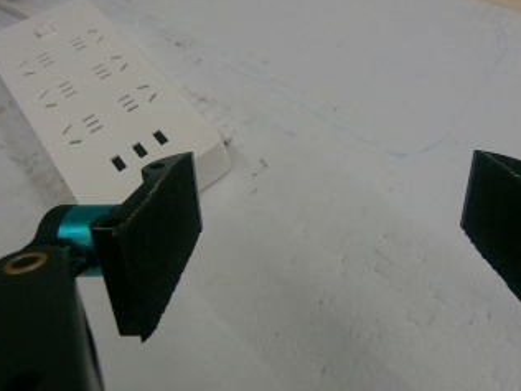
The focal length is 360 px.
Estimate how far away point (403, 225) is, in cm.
21.1
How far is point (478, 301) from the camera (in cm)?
18.7
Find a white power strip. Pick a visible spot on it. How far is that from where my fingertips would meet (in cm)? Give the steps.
Where the fingertips would meet: pixel (331, 213), depth ≈ 11.2 cm
White power strip: pixel (112, 119), depth ≈ 22.6 cm
Ahead = object depth - fingertip depth = 22.6 - 11.2 = 11.4 cm
Right of the fingertips ≈ -12.9 cm
Down from the fingertips ≈ -5.3 cm
Total distance = √(ahead² + right² + down²) = √(11.4² + (-12.9)² + (-5.3)²) = 18.0 cm
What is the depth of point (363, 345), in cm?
17.8
